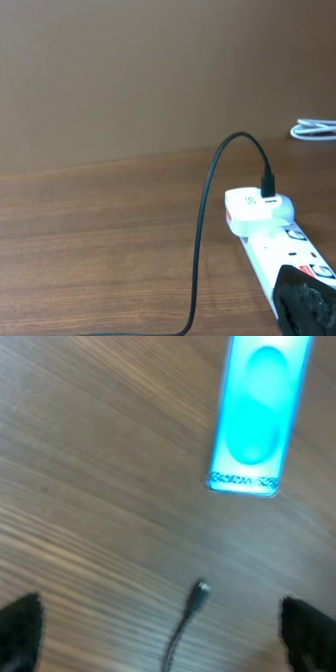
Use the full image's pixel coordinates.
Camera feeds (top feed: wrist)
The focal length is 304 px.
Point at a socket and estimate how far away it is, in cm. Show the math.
Position in the image: (282, 245)
Opposite edges: (251, 264), (305, 235)
Size in the image = √((305 − 251)² + (264 − 235)²) = 61 px
Physical size ≈ 6.9 cm
Distance from the camera = focal length × physical size / size in the image = 304 × 6.9 / 61 = 34.4 cm
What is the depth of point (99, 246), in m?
0.398
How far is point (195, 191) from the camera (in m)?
0.486
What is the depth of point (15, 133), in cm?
61.1
